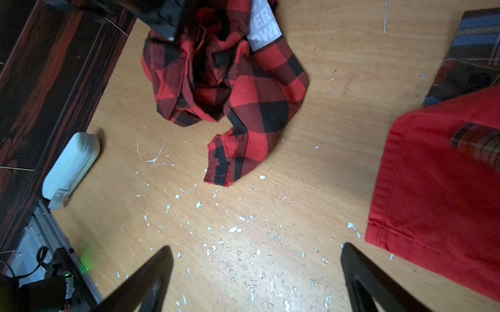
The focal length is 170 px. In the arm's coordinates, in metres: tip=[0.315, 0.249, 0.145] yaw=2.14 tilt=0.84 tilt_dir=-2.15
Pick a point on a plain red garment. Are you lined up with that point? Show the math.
Plain red garment: at (435, 218)
Going straight down, the gripper lands at: (297, 227)
Gap right in the picture ~ 0.129 m
Gap up in the picture ~ 0.012 m
Picture right, in the arm's axes = (cos(yaw), sin(yaw)) = (cos(2.14), sin(2.14)) = (-0.539, 0.842)
Picture up, in the arm's axes = (-sin(yaw), cos(yaw)) = (-0.842, -0.539)
Move = gap right * picture right + gap up * picture up = 0.129 * (-0.539, 0.842) + 0.012 * (-0.842, -0.539) = (-0.080, 0.102) m
New position = tip + move = (0.315, 0.249) + (-0.080, 0.102) = (0.235, 0.351) m
Length of the move = sqrt((-0.080)**2 + 0.102**2) = 0.130 m
Lined up (within 0.02 m)? 0.130 >= 0.02, so no
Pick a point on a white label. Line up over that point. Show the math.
White label: at (264, 33)
Going straight down, the gripper lands at: (297, 227)
Gap right in the picture ~ -0.026 m
Gap up in the picture ~ 0.266 m
Picture right, in the arm's axes = (cos(yaw), sin(yaw)) = (cos(2.14), sin(2.14)) = (-0.539, 0.842)
Picture up, in the arm's axes = (-sin(yaw), cos(yaw)) = (-0.842, -0.539)
Move = gap right * picture right + gap up * picture up = -0.026 * (-0.539, 0.842) + 0.266 * (-0.842, -0.539) = (-0.210, -0.165) m
New position = tip + move = (0.315, 0.249) + (-0.210, -0.165) = (0.105, 0.084) m
Length of the move = sqrt((-0.210)**2 + (-0.165)**2) = 0.267 m
Lined up before the move (within 0.02 m)? 0.267 >= 0.02, so no
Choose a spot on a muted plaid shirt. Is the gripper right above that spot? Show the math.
Muted plaid shirt: at (212, 80)
Going straight down, the gripper lands at: (297, 227)
Gap right in the picture ~ -0.106 m
Gap up in the picture ~ 0.197 m
Picture right, in the arm's axes = (cos(yaw), sin(yaw)) = (cos(2.14), sin(2.14)) = (-0.539, 0.842)
Picture up, in the arm's axes = (-sin(yaw), cos(yaw)) = (-0.842, -0.539)
Move = gap right * picture right + gap up * picture up = -0.106 * (-0.539, 0.842) + 0.197 * (-0.842, -0.539) = (-0.109, -0.195) m
New position = tip + move = (0.315, 0.249) + (-0.109, -0.195) = (0.206, 0.054) m
Length of the move = sqrt((-0.109)**2 + (-0.195)**2) = 0.223 m
Lined up (within 0.02 m)? 0.223 >= 0.02, so no
